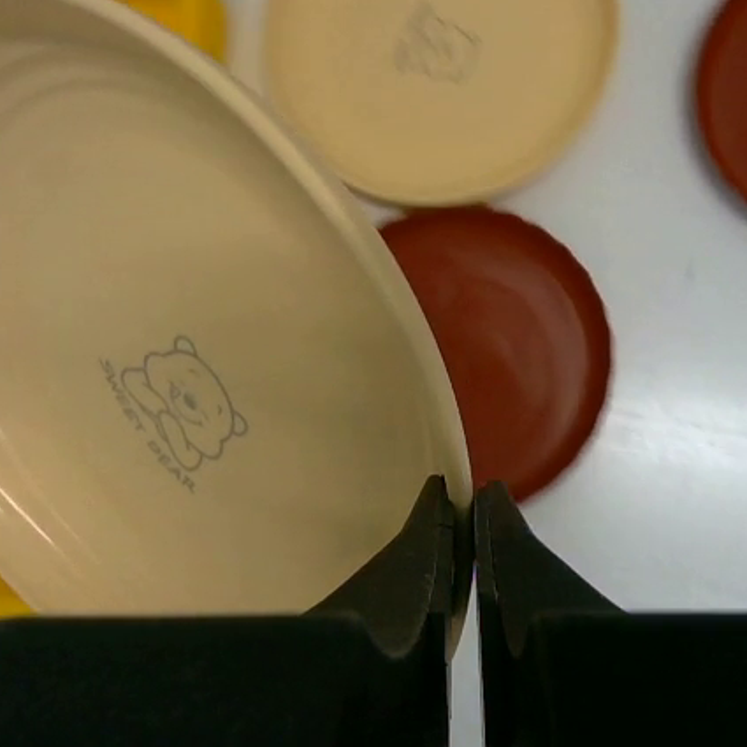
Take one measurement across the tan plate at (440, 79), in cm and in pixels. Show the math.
True size: about 19.1 cm
Edge pixels: (269, 83), (603, 83)
Apparent size = 603 - 269 = 334 px
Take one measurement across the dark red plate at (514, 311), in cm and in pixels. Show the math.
True size: about 15.3 cm
Edge pixels: (470, 208), (565, 467)
Apparent size = sqrt((565 - 470)^2 + (467 - 208)^2) = 276 px
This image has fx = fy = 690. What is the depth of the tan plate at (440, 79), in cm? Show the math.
Depth = focal length * true size / apparent size = 690 * 19.1 / 334 = 39.5 cm
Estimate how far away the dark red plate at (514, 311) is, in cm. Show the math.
Depth = focal length * true size / apparent size = 690 * 15.3 / 276 = 38.2 cm
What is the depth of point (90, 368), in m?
0.18
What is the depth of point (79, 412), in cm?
18.4
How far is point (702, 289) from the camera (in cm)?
38.1
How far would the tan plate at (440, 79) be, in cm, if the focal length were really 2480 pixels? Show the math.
Depth = focal length * true size / apparent size = 2480 * 19.1 / 334 = 141.8 cm
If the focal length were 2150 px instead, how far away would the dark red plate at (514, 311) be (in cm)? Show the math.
Depth = focal length * true size / apparent size = 2150 * 15.3 / 276 = 119.2 cm
